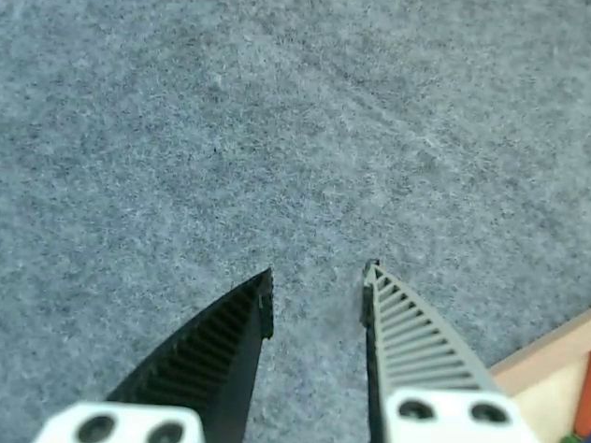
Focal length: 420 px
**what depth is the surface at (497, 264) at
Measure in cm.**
About 16.6 cm

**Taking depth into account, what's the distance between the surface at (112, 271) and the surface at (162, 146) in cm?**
About 5.3 cm

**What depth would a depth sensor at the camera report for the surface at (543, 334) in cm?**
About 16.5 cm

